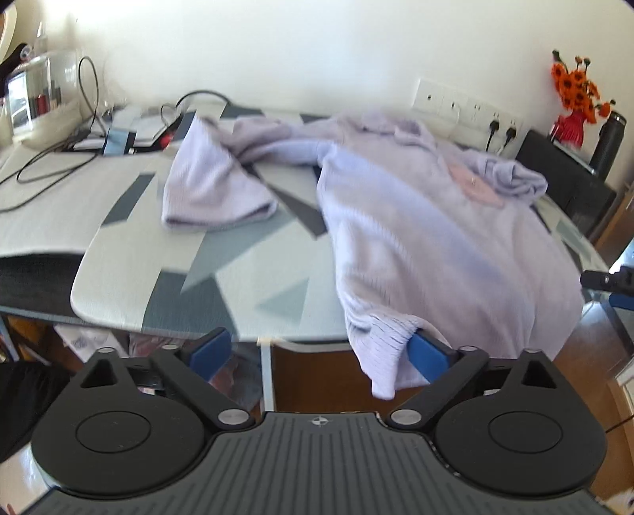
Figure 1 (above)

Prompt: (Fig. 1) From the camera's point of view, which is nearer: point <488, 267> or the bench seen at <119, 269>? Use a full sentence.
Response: In the depth comparison of point <488, 267> and the bench seen at <119, 269>, the closer one is the bench seen at <119, 269>.

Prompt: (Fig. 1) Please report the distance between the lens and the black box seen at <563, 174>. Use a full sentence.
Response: The distance from the camera to the black box seen at <563, 174> comes out to 621 mm.

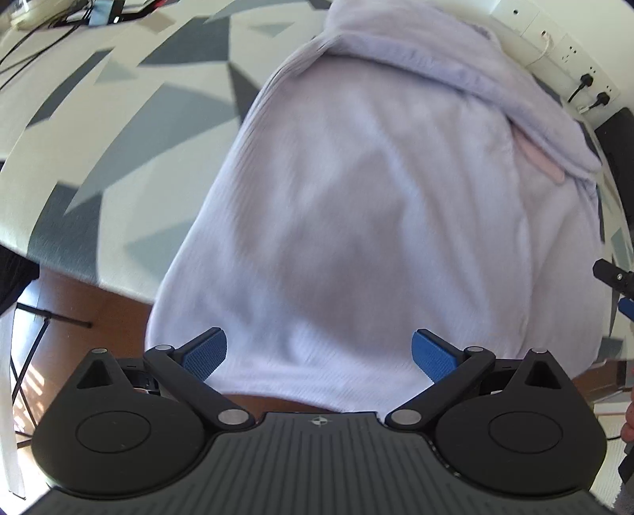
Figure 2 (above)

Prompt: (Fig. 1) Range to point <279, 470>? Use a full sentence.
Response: Point <279, 470> lies at roughly 44 mm from the camera.

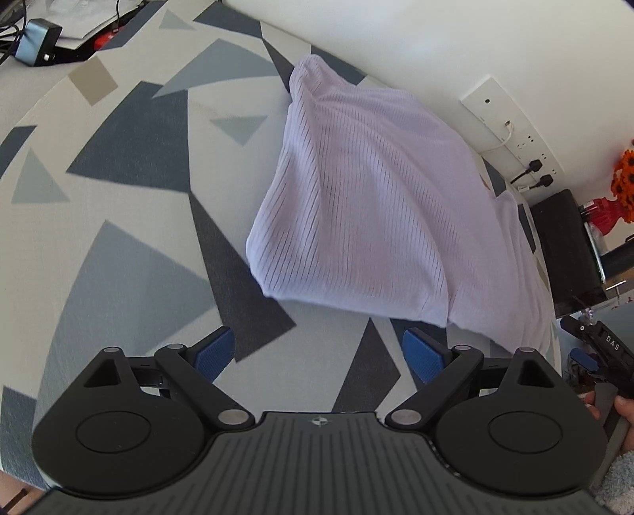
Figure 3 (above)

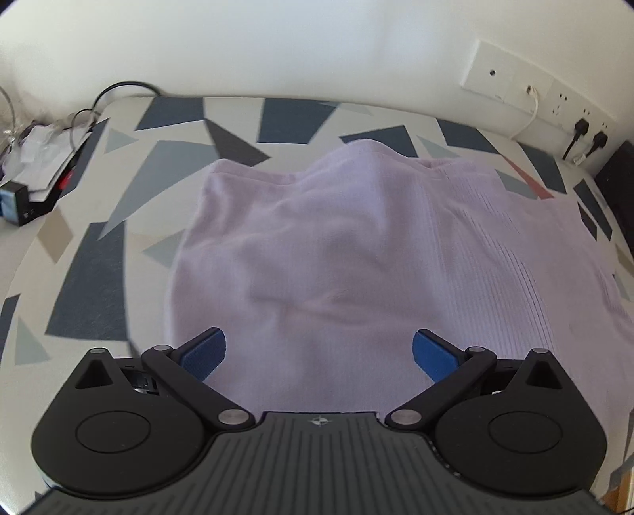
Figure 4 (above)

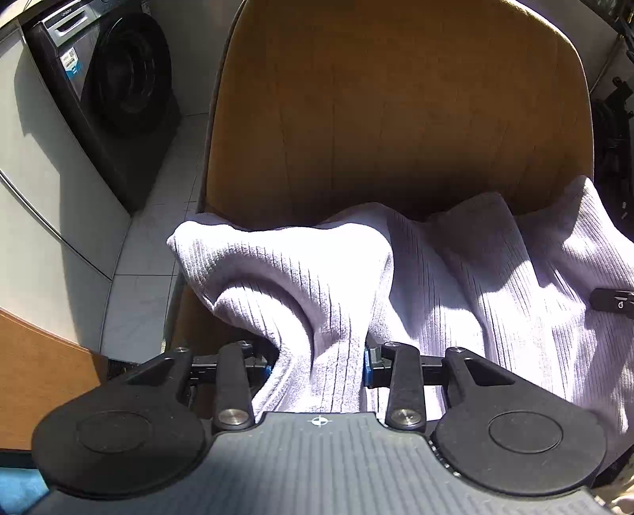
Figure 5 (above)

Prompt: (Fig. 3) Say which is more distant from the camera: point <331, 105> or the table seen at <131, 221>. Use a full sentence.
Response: Of point <331, 105> and the table seen at <131, 221>, the one with the larger depth is point <331, 105>.

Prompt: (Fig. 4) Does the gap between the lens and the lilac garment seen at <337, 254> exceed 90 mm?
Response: Yes.

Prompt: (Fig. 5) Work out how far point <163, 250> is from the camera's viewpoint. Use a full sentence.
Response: The estimated depth of point <163, 250> from the camera is 941 mm.

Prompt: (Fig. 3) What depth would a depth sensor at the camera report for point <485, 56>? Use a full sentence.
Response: Point <485, 56> appears at a camera distance of 375 mm.

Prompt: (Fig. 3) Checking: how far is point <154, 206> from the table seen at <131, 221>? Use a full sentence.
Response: Going straight from point <154, 206> to the table seen at <131, 221> covers 21 mm.

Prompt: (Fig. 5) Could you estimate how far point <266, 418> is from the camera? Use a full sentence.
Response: Point <266, 418> is at a depth of 61 mm.

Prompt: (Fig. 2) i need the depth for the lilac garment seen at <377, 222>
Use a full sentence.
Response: The lilac garment seen at <377, 222> lies at roughly 194 mm from the camera.

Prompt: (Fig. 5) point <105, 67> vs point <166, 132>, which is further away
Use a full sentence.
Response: In terms of distance to the camera, between point <105, 67> and point <166, 132> the larger belongs to point <166, 132>.

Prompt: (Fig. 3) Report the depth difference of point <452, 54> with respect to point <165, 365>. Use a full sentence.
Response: The difference in camera distance, point <452, 54> minus point <165, 365>, is 308 mm.

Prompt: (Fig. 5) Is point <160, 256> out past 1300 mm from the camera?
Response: No.

